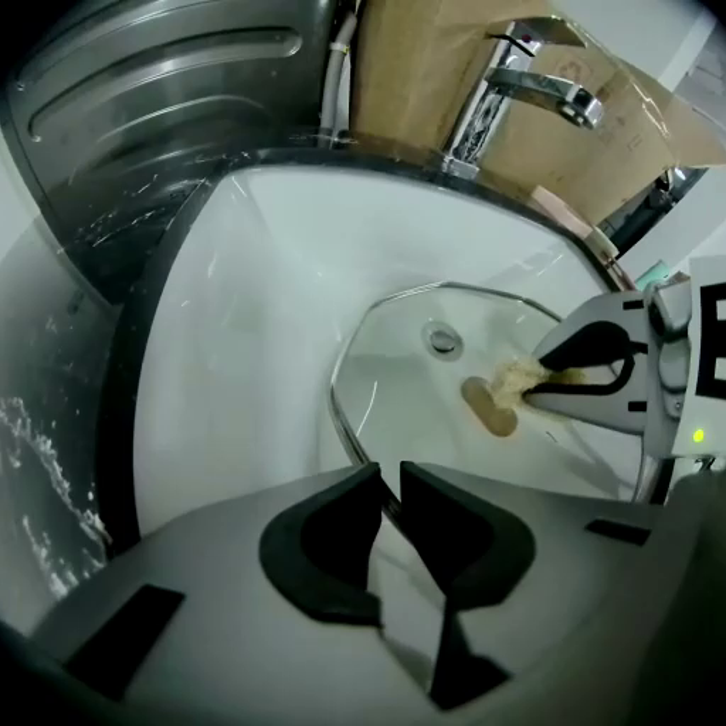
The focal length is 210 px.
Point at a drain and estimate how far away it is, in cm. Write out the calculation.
Position in the image: (444, 341)
Opposite edges: (426, 325), (458, 357)
Apparent size = √((458 - 426)² + (357 - 325)²) = 45 px
Actual size ≈ 5.8 cm
Depth = focal length × actual size / apparent size = 210 × 5.8 / 45 = 27.1 cm
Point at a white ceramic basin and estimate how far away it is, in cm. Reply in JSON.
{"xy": [287, 255], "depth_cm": 18.1}
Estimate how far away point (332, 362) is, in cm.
17.5
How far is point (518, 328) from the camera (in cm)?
29.3
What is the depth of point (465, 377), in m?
0.241
